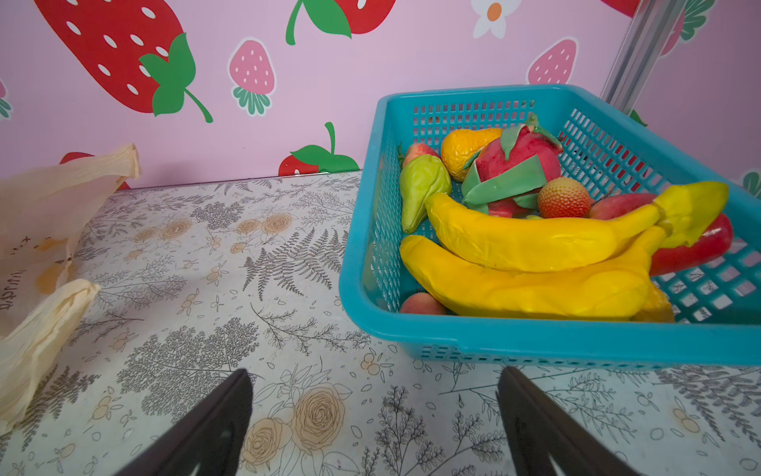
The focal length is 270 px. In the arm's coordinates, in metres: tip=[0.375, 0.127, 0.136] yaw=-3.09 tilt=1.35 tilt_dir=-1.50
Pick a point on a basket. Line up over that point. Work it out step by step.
Basket: pixel (536, 350)
Going straight down, the gripper lands at: (391, 472)
Offset right in the image ≈ 0.072 m
Offset up in the image ≈ 0.019 m
Image right, in the arm's axes = (cos(yaw), sin(yaw)) = (cos(-3.09), sin(-3.09)) = (-0.999, -0.052)
Image up, in the arm's axes = (-sin(yaw), cos(yaw)) = (0.052, -0.999)
Move = offset right × image right + offset up × image up = 0.072 × (-0.999, -0.052) + 0.019 × (0.052, -0.999) = (-0.071, -0.023) m
New position = tip + move = (0.375, 0.127) + (-0.071, -0.023) = (0.304, 0.104) m
Length of the move = √((-0.071)² + (-0.023)²) = 0.075 m
Lined up before moving (within 0.02 m)? 0.075 ≥ 0.02, so no
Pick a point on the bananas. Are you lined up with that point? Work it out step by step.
Bananas: pixel (526, 284)
Going straight down, the gripper lands at: (391, 472)
Offset right in the image ≈ 0.091 m
Offset up in the image ≈ 0.065 m
Image right, in the arm's axes = (cos(yaw), sin(yaw)) = (cos(-3.09), sin(-3.09)) = (-0.999, -0.052)
Image up, in the arm's axes = (-sin(yaw), cos(yaw)) = (0.052, -0.999)
Move = offset right × image right + offset up × image up = 0.091 × (-0.999, -0.052) + 0.065 × (0.052, -0.999) = (-0.088, -0.070) m
New position = tip + move = (0.375, 0.127) + (-0.088, -0.070) = (0.287, 0.057) m
Length of the move = √((-0.088)² + (-0.070)²) = 0.112 m
Lined up (within 0.02 m)? 0.112 ≥ 0.02, so no
